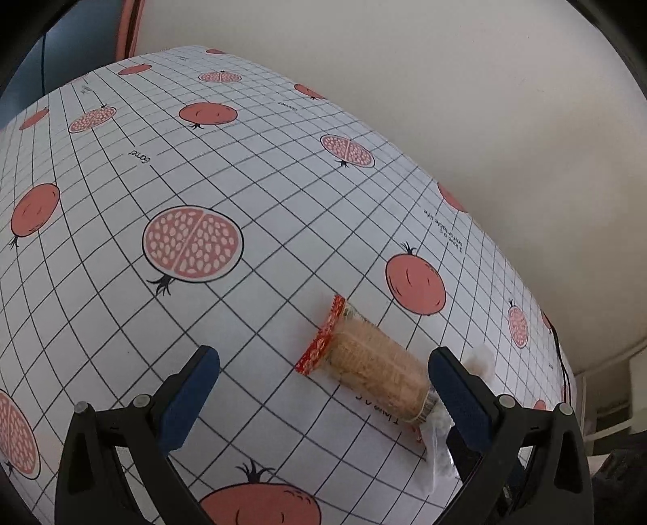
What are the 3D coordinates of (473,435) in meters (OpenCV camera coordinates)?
(0.052, 0.054, 0.061)

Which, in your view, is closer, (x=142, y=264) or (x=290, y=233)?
(x=142, y=264)

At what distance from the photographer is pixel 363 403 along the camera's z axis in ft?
0.460

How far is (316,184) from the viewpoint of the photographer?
0.218 m

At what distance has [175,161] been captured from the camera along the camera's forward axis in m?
0.170

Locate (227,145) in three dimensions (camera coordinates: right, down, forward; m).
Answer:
(-0.091, -0.126, 0.201)

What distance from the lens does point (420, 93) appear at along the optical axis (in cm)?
31.3

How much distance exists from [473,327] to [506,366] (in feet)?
0.253

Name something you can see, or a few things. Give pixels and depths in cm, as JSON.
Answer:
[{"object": "toothpick pack", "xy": [370, 370], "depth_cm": 12.7}, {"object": "tablecloth", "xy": [243, 170], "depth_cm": 19.3}]

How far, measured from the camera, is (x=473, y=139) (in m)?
0.312

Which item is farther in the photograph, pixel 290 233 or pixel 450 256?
pixel 450 256

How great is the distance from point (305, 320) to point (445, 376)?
90 millimetres

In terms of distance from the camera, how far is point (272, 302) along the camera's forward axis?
0.150 metres

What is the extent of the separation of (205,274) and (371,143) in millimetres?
286

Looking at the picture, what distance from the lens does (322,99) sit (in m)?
0.332

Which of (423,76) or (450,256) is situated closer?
(450,256)

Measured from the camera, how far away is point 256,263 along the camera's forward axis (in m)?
0.158

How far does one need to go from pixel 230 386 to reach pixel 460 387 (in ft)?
0.362
